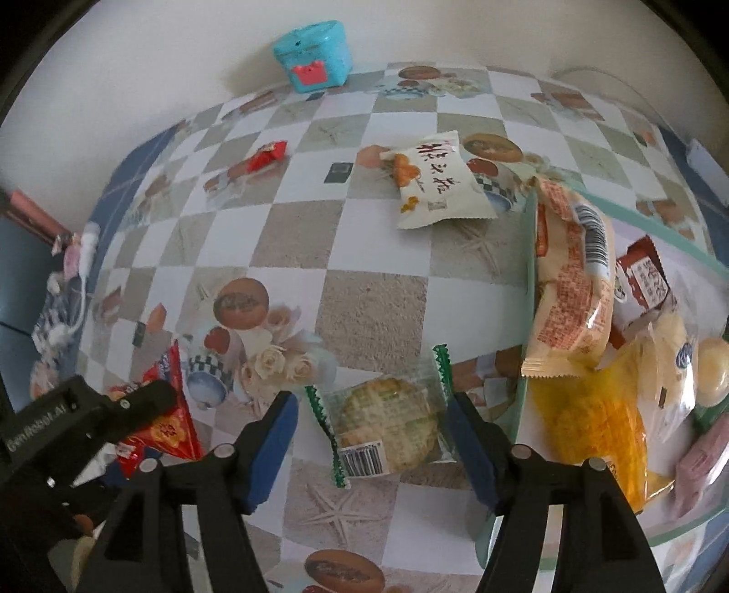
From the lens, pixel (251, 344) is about 18.2 cm away.
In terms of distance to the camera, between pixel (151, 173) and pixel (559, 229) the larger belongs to pixel (151, 173).
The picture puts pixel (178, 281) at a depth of 21.6 cm.
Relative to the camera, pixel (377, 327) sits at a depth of 16.9 cm.
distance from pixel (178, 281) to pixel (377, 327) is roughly 19.3 cm
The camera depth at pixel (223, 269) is 20.6 cm.
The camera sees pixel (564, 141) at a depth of 18.4 cm.
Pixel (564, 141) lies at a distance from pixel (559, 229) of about 17.7 cm.
